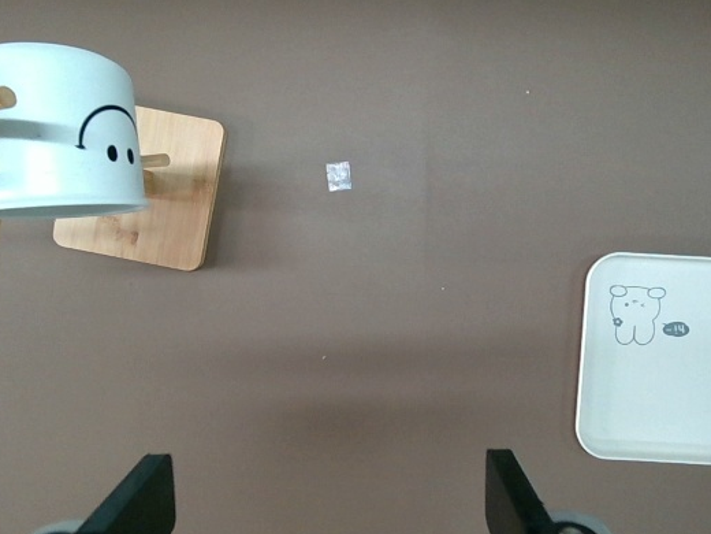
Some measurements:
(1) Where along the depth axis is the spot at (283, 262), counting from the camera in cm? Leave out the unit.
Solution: 56.5
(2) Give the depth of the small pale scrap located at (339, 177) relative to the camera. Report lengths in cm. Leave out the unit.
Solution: 55.8
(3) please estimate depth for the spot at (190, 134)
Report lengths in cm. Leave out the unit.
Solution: 55.2
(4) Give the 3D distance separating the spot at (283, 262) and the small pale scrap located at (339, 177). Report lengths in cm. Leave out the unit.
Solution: 10.7
